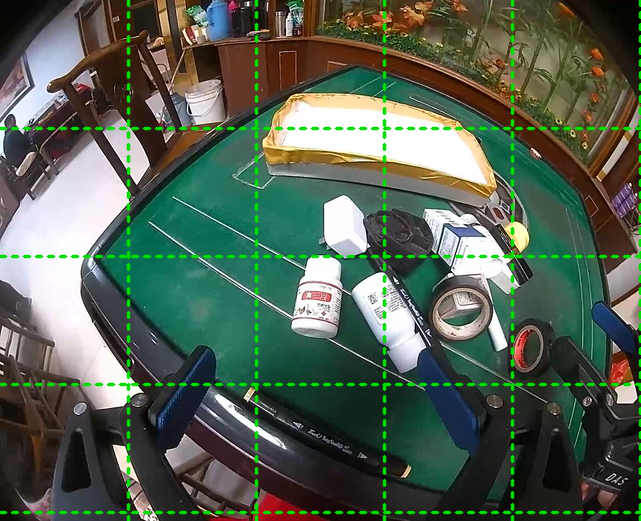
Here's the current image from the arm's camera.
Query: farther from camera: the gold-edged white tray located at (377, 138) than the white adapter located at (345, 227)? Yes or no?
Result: yes
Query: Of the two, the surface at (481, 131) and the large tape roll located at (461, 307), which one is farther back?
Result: the surface at (481, 131)
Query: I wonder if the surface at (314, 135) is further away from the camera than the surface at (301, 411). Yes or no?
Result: yes
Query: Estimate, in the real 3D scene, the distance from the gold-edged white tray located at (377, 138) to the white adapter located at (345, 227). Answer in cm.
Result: 21.7cm
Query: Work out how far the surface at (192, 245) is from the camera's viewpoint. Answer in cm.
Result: 23.5cm
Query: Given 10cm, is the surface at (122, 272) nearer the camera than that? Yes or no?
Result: no
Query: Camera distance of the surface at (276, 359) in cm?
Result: 19.1cm
